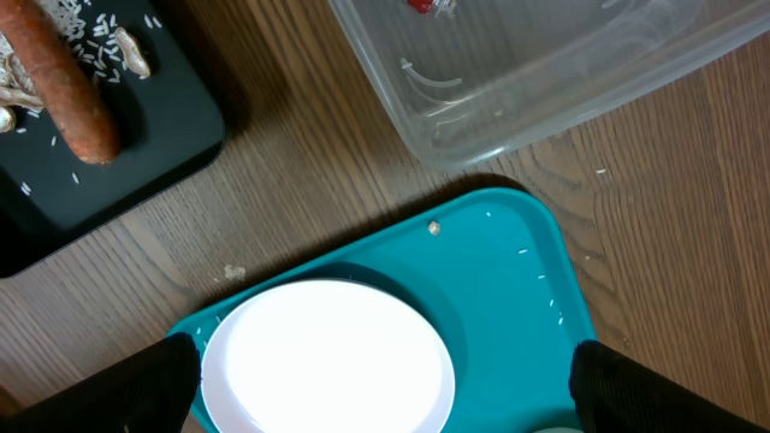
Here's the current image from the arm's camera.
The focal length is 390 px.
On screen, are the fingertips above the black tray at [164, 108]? No.
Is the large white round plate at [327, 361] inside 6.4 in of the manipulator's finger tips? No.
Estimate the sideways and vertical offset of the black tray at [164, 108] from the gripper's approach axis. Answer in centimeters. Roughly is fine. Go 14 cm left and 3 cm up.
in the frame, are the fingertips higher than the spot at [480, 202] No.
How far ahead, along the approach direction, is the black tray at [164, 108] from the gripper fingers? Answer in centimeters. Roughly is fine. 17 cm ahead.
